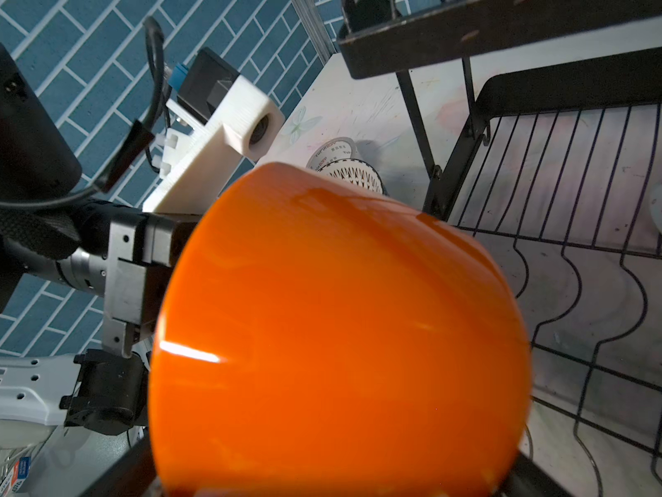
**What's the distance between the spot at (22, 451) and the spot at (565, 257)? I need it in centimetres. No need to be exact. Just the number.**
100

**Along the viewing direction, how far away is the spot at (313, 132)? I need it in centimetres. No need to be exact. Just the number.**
60

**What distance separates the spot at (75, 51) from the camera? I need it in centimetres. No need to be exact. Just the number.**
45

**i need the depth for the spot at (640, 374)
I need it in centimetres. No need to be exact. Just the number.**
21

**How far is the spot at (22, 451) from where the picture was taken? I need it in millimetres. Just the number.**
546

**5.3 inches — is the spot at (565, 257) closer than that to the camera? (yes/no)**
no

